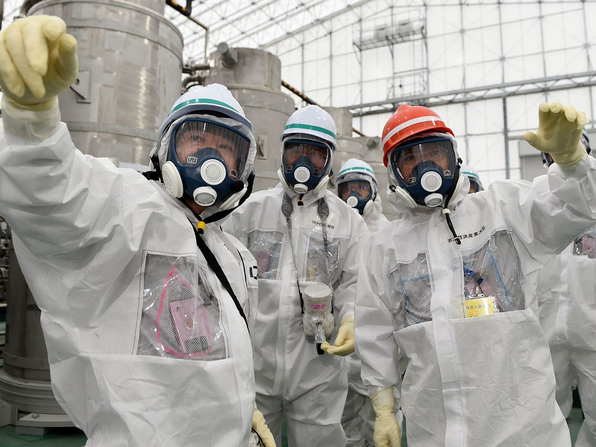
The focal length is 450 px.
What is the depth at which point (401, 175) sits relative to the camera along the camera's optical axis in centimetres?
191

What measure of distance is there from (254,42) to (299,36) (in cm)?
175

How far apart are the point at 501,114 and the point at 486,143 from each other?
0.90 m

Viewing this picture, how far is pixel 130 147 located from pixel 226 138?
6.44ft

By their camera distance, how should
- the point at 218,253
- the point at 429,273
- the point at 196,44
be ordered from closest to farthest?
the point at 218,253, the point at 429,273, the point at 196,44

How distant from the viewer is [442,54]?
14.2m

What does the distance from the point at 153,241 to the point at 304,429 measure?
4.93ft

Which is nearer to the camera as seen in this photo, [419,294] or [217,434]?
[217,434]

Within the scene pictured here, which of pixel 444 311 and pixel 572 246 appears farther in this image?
pixel 572 246

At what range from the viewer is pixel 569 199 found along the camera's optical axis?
153 centimetres

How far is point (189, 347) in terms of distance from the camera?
48.8 inches

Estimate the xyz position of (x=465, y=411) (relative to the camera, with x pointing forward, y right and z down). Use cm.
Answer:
(159, 58, 65)

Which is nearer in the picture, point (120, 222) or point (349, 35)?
point (120, 222)

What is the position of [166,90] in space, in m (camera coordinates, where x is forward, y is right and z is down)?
(3.49, -1.02, -1.04)

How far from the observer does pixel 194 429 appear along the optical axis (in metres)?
1.19

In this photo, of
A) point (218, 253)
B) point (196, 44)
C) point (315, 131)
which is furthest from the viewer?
point (196, 44)

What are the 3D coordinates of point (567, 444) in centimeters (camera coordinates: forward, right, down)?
(161, 94, 77)

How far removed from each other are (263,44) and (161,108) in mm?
14581

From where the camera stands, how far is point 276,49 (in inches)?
661

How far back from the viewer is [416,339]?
1.74 metres

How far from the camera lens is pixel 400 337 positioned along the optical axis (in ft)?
5.96

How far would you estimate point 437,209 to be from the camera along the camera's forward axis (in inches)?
73.4

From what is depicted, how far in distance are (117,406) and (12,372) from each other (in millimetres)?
2680
